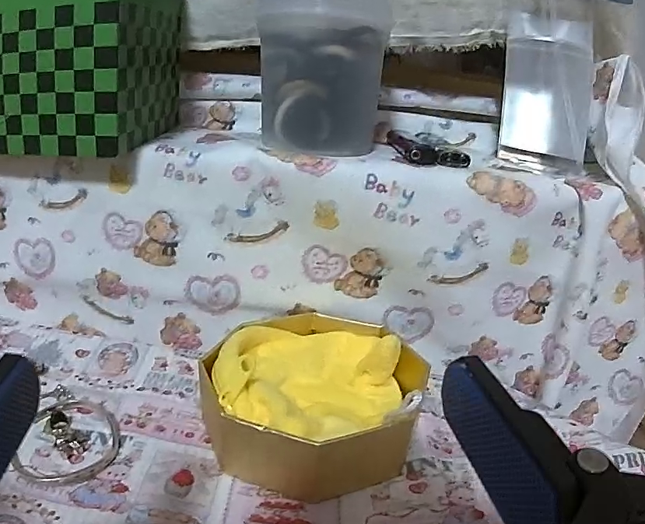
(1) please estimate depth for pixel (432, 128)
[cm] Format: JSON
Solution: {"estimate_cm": 37}
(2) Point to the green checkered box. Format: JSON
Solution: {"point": [44, 54]}
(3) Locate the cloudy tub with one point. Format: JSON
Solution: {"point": [320, 77]}
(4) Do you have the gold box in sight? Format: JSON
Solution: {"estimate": true}
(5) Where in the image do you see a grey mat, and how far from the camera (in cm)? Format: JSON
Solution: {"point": null, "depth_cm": null}
